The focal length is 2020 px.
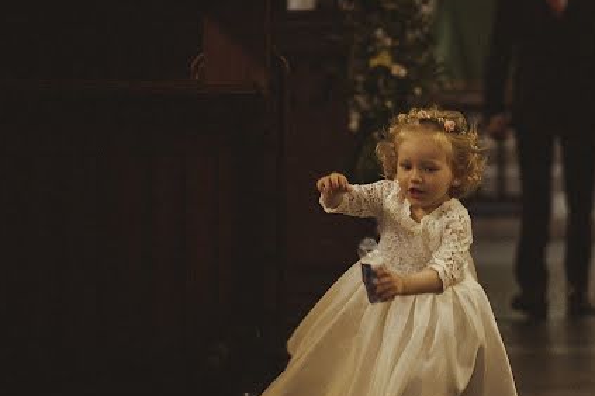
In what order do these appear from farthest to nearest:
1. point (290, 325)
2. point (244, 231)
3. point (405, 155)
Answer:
point (290, 325) > point (244, 231) > point (405, 155)

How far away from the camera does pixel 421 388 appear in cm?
459

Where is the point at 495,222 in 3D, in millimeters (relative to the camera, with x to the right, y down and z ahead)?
(1300, 161, 13227)

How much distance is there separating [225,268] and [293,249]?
2.19 meters

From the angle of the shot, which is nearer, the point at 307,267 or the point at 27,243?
the point at 27,243

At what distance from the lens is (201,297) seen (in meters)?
5.45

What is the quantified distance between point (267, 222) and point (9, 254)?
100 cm

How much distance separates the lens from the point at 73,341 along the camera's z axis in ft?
16.5

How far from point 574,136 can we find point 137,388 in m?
3.28

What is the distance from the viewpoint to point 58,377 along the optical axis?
5.00m

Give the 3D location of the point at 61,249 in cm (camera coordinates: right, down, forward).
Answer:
(-58, 13, 499)

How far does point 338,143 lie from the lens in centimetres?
779

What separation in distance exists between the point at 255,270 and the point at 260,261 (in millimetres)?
30

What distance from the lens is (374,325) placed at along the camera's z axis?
4.74 m

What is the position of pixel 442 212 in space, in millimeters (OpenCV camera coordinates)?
(340, 35, 4739)

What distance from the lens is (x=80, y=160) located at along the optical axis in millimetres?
5011

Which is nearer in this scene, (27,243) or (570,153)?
(27,243)

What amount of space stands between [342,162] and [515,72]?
103 cm

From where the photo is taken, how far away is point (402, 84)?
22.9ft

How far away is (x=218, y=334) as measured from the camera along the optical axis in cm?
549

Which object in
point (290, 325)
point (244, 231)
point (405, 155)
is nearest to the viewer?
point (405, 155)

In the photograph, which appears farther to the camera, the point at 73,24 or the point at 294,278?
the point at 294,278

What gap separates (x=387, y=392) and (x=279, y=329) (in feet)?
3.79
